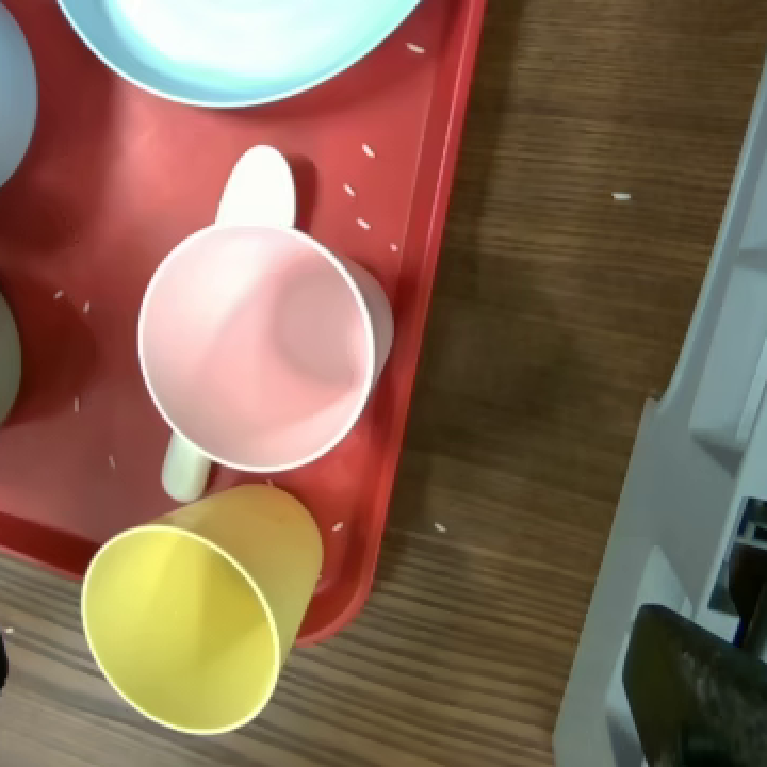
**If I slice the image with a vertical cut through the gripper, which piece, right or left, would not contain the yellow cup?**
Right.

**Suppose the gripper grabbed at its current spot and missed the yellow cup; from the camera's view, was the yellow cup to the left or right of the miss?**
Left.

